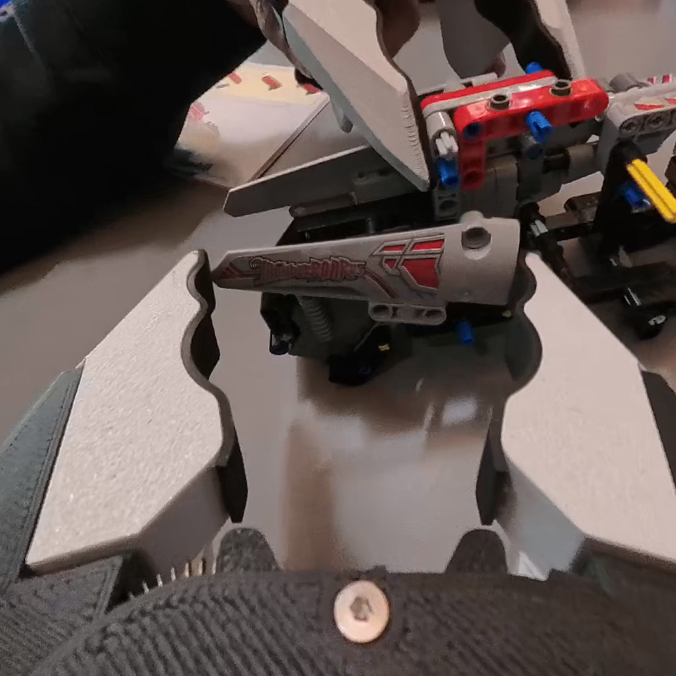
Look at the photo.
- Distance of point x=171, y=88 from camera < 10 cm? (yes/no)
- No.
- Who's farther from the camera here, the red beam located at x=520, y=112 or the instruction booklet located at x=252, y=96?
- The instruction booklet.
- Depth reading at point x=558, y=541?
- Around 6.6 cm.
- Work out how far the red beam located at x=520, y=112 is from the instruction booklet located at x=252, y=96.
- Around 27.7 cm.
